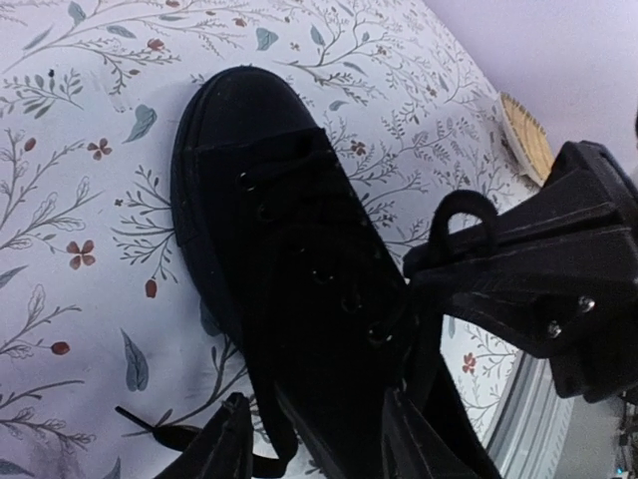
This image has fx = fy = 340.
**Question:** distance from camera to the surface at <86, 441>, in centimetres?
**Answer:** approximately 9.9cm

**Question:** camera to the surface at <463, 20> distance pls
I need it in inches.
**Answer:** approximately 19.8in

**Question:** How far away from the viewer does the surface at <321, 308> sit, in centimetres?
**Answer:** approximately 13.4cm

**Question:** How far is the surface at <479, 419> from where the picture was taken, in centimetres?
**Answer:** approximately 21.9cm

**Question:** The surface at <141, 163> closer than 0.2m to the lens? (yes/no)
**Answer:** yes

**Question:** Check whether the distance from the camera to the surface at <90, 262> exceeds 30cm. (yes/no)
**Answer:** no

